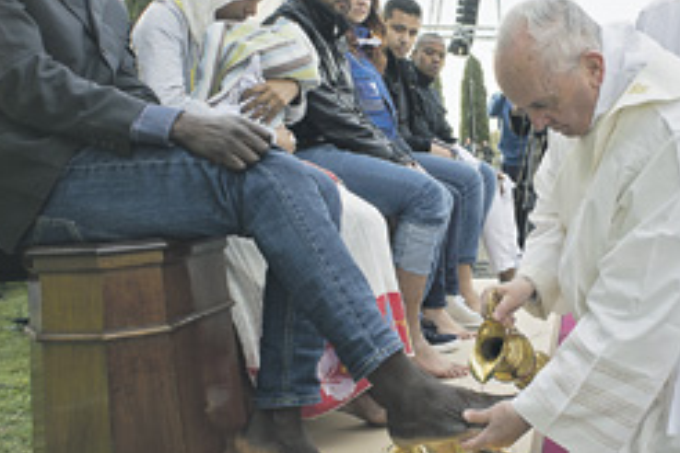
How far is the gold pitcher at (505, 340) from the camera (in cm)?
224.4
